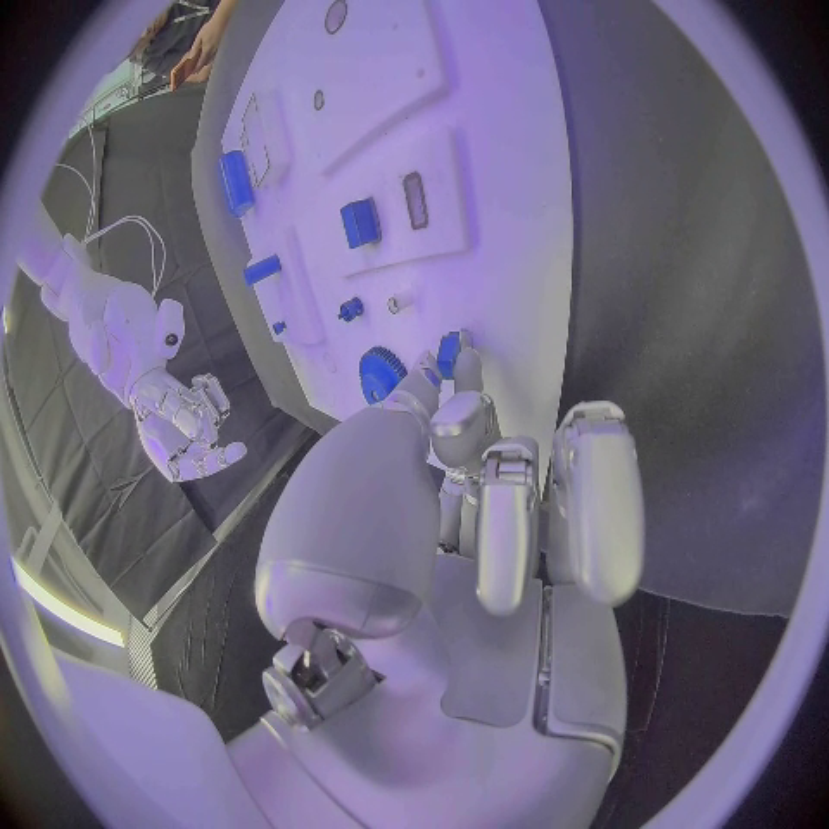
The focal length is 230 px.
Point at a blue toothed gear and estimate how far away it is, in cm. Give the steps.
Position in the image: (380, 370)
Opposite edges: (363, 388), (395, 356)
Size in pixels = √((395 − 363)² + (388 − 356)²) = 45 px
Actual size ≈ 3.9 cm
Depth = focal length × actual size / size in pixels = 230 × 3.9 / 45 = 19.9 cm
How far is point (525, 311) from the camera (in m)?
0.111
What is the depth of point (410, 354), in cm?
18.0
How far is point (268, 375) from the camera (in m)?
0.519
